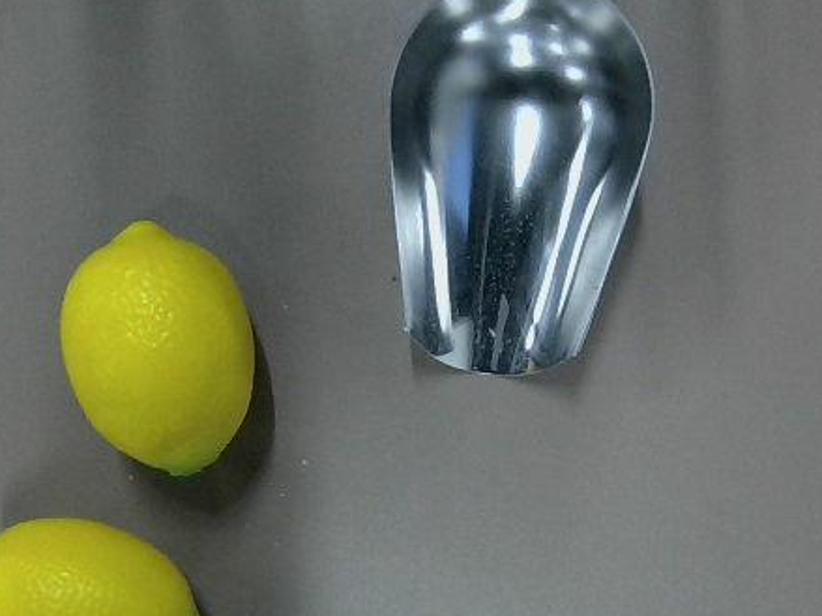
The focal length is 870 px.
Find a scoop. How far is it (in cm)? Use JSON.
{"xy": [523, 171], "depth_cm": 32.8}
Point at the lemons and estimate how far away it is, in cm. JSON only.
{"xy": [158, 343], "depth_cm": 29.5}
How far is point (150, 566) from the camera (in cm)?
32.5
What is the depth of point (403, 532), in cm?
36.3
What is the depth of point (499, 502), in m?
0.36
